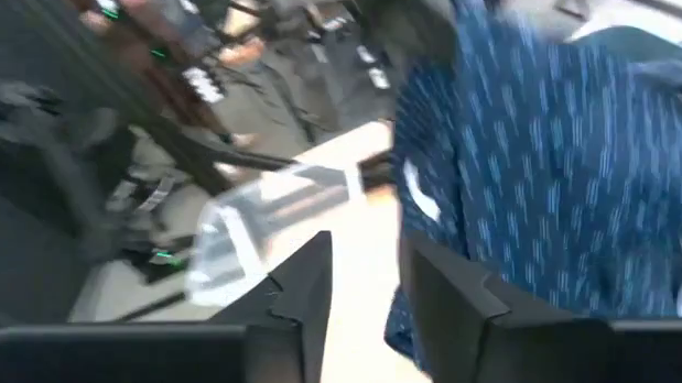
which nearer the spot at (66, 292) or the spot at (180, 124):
spot at (180, 124)
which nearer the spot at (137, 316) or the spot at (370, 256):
spot at (370, 256)
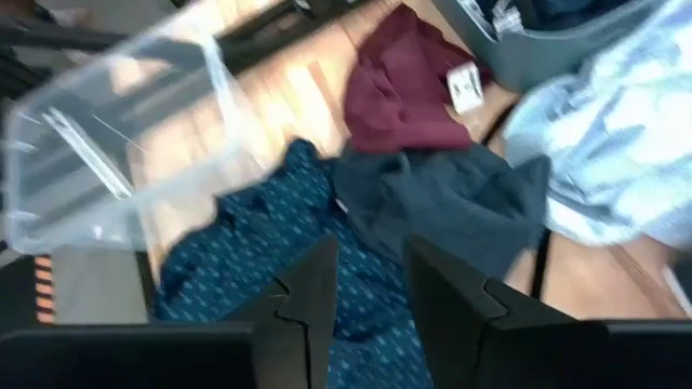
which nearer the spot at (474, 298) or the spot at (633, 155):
spot at (474, 298)
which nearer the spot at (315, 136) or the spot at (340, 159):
spot at (340, 159)
